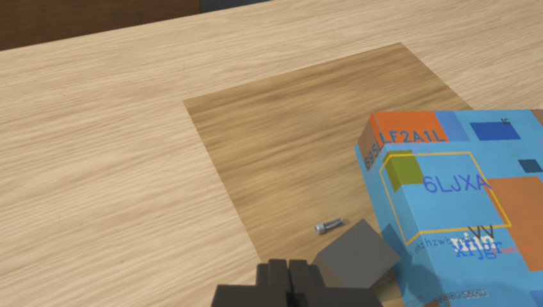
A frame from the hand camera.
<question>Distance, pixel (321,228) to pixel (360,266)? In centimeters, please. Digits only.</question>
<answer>4.9</answer>
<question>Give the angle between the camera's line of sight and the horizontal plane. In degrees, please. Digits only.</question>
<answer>53</answer>
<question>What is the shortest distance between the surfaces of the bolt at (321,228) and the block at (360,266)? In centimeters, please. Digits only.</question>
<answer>1.1</answer>
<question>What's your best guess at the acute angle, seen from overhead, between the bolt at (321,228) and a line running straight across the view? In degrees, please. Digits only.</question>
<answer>21</answer>
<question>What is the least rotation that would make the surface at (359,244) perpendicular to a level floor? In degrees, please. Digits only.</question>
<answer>90</answer>
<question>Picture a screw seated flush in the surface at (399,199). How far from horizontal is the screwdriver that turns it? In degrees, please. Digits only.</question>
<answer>0</answer>
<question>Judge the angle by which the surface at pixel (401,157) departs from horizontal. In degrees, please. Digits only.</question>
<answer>0</answer>
